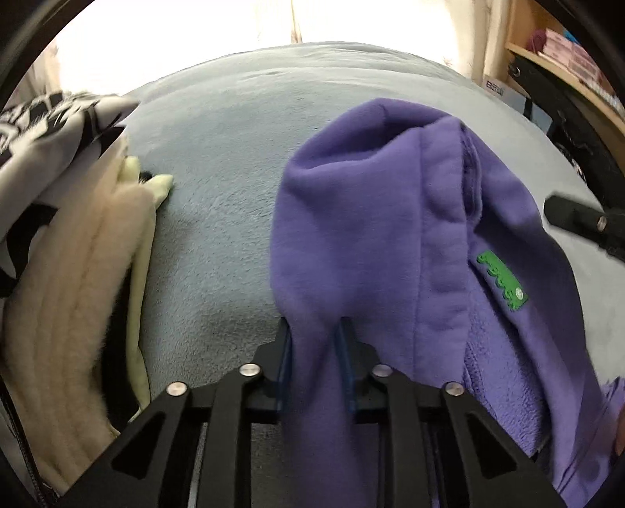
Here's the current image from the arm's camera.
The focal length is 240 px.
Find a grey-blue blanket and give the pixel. <219, 164>
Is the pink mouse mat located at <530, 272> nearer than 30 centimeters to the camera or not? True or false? can't see any pink mouse mat
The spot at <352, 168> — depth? 10.2 centimeters
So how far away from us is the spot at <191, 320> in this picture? 11.8 centimeters
